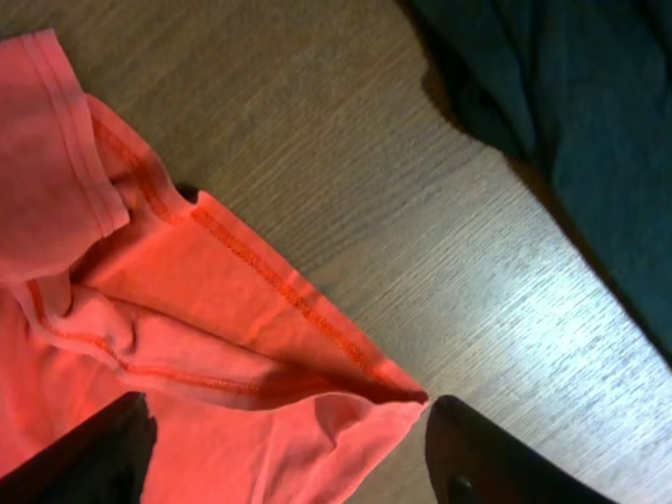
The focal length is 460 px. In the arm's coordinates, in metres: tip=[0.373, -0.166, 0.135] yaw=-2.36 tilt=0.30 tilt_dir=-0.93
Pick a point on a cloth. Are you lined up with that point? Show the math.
Cloth: at (55, 289)
Where the gripper would land: (277, 282)
Gap right in the image: about -0.107 m
Gap up in the image: about 0.000 m
Image right, in the arm's axes = (cos(yaw), sin(yaw)) = (cos(-2.36), sin(-2.36)) = (-0.710, -0.704)
Image up, in the arm's axes = (-sin(yaw), cos(yaw)) = (0.704, -0.710)
Move = gap right * image right + gap up * image up = -0.107 * (-0.710, -0.704) + 0.000 * (0.704, -0.710) = (0.076, 0.075) m
Goal = tip + move = (0.373, -0.166) + (0.076, 0.075) = (0.449, -0.091) m
Length of the move = sqrt(0.076^2 + 0.075^2) = 0.107 m
Lined up (within 0.02 m)? 0.107 >= 0.02, so no
